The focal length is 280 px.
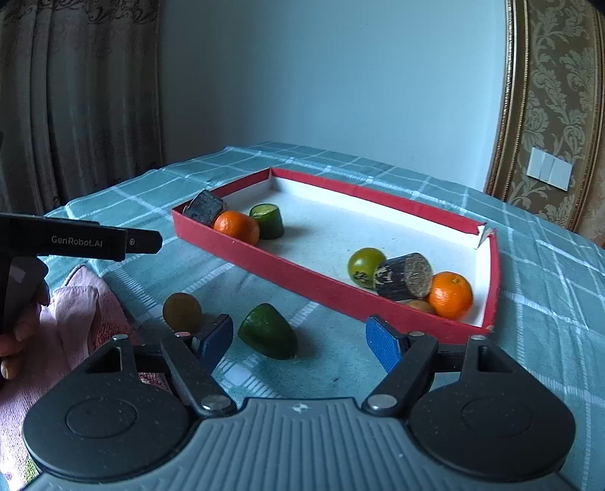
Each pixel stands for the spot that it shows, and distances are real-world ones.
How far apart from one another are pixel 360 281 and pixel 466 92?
781 mm

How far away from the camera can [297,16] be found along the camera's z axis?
679 millimetres

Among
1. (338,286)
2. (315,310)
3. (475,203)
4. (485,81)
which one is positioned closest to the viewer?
(338,286)

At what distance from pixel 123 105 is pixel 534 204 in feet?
4.79

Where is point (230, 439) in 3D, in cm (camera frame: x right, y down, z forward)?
(-1.3, 3.6, 4.4)

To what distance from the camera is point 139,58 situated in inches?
31.29

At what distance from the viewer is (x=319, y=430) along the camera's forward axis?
48 mm

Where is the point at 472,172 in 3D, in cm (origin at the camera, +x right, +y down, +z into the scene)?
(54.2, -24.8, 74.4)

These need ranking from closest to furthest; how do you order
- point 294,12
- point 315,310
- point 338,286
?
point 338,286
point 315,310
point 294,12

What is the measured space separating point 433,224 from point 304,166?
318 millimetres

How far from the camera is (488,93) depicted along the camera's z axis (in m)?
0.61

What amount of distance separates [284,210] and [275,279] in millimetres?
148

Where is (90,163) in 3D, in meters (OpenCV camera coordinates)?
(-0.726, -0.309, 0.757)

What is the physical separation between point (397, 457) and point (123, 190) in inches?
21.22

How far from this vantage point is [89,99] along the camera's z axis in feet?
2.17

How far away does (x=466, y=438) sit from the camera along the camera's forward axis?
0.129ft

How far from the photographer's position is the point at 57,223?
120 mm

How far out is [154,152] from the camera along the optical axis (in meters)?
1.03

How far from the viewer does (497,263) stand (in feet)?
0.73

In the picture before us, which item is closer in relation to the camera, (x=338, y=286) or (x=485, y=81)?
(x=338, y=286)

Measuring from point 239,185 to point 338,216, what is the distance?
0.14 m

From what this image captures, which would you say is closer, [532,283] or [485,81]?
[532,283]
